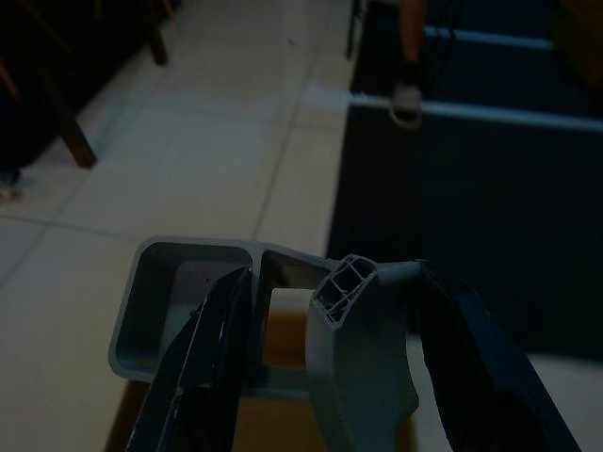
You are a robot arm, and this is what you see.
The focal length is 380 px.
3D dist point (464, 290) to point (317, 395) (cm): 4.0
depth at point (464, 290) (cm): 8.7
deeper object, point (22, 192) vs point (317, 395): point (22, 192)
sensor-to-point (69, 123) distance (cm): 97.6
point (35, 257) depth from viewpoint (cm): 92.4
viewer distance to point (346, 159) (cm): 112.0
point (339, 226) z-depth (cm): 98.0
distance point (69, 123) to point (339, 226) (cm): 74.2
